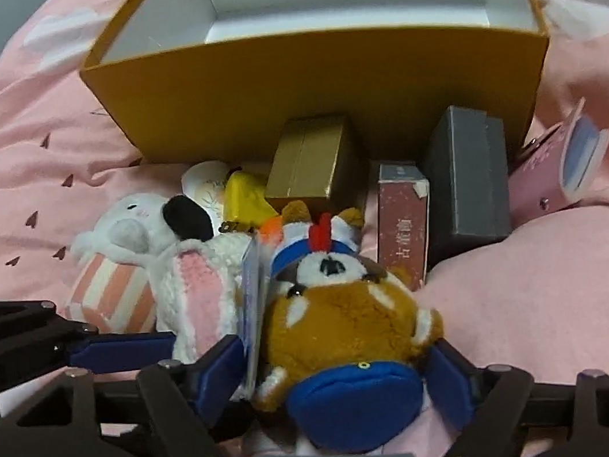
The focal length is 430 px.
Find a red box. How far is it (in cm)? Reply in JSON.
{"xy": [401, 218], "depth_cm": 20.5}
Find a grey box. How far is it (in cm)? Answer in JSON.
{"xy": [470, 178], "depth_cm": 21.4}
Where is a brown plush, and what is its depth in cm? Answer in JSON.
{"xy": [344, 316], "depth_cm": 14.1}
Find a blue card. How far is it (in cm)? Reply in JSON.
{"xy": [252, 293], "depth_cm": 13.8}
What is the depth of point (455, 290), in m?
0.180
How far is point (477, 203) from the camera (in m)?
0.212
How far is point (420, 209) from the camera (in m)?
0.203
